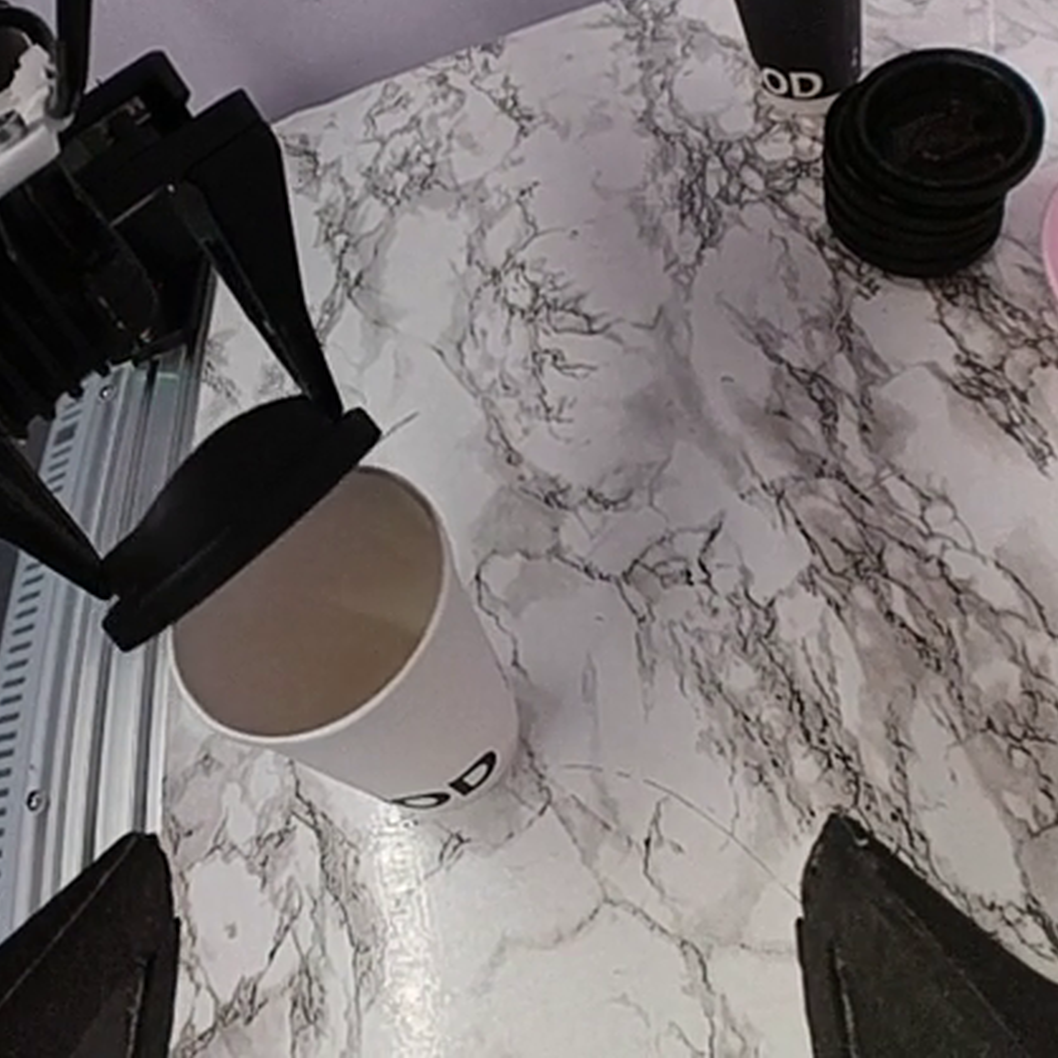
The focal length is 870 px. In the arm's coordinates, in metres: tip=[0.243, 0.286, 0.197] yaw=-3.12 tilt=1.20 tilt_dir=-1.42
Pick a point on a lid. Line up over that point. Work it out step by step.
Lid: pixel (274, 461)
Where the gripper would land: (670, 997)
Offset right in the picture ≈ -0.057 m
Offset up in the picture ≈ 0.101 m
Picture right, in the arm's axes = (cos(yaw), sin(yaw)) = (cos(-3.12), sin(-3.12)) = (-1.000, -0.022)
Picture up, in the arm's axes = (-sin(yaw), cos(yaw)) = (0.022, -1.000)
Move = offset right · picture right + offset up · picture up = -0.057 · (-1.000, -0.022) + 0.101 · (0.022, -1.000) = (0.059, -0.100) m
Goal = tip + move = (0.243, 0.286) + (0.059, -0.100) = (0.302, 0.186) m
Length of the move = √(0.059² + (-0.100)²) = 0.116 m
Already lined up (within 0.02 m)? 0.116 ≥ 0.02, so no
